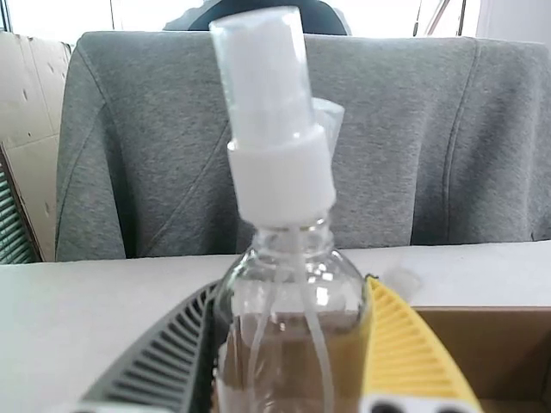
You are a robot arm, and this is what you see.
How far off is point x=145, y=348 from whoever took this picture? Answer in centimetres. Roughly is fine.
9 cm
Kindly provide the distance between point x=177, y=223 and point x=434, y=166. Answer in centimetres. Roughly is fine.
26 cm
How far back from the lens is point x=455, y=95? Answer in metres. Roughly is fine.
0.36 m
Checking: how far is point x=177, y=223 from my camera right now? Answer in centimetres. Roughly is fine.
39 cm
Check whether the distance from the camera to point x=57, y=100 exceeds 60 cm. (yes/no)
Yes
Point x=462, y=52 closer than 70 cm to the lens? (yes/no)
Yes
